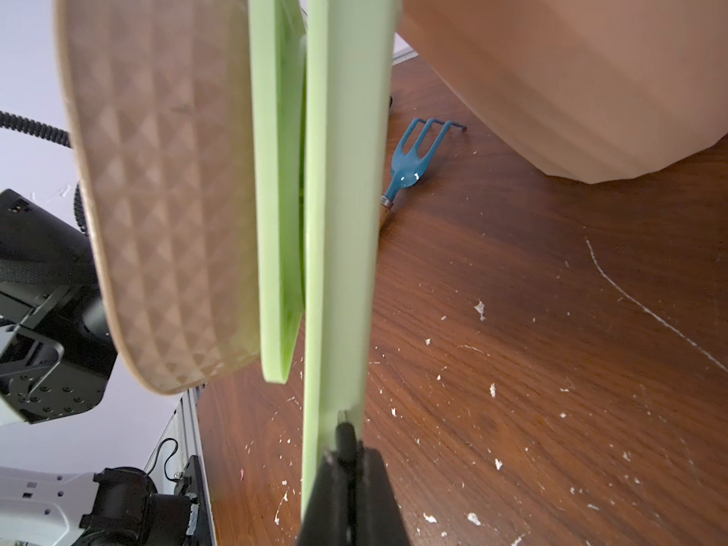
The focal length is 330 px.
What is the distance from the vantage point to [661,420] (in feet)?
0.585

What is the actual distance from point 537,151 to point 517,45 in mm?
96

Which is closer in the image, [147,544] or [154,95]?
[154,95]

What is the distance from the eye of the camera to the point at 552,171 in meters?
0.272

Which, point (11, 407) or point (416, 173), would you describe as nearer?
point (11, 407)

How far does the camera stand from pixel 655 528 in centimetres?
16.4

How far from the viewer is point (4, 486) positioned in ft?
1.084

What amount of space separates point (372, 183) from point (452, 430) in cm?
22.7

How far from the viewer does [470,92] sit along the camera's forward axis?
8.19 inches

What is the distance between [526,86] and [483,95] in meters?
0.026

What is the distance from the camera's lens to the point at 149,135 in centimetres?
7.8

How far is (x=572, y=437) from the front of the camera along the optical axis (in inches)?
7.90

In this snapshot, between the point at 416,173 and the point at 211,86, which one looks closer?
the point at 211,86

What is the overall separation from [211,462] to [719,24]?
0.649 meters

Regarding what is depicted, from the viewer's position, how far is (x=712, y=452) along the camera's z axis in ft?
0.532

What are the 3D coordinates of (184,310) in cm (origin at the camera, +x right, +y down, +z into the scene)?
(-5.3, 1.0, 9.4)

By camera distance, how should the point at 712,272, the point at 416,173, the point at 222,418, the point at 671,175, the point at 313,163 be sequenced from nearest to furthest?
the point at 313,163 → the point at 712,272 → the point at 671,175 → the point at 416,173 → the point at 222,418

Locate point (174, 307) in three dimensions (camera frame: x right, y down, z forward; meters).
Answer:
(-0.055, 0.009, 0.092)

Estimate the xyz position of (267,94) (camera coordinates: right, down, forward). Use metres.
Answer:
(-0.022, -0.037, 0.074)

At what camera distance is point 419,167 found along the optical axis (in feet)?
1.256

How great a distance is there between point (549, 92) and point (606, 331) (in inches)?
5.21

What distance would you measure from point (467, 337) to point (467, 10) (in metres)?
0.202

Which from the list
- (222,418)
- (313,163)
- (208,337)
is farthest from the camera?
(222,418)
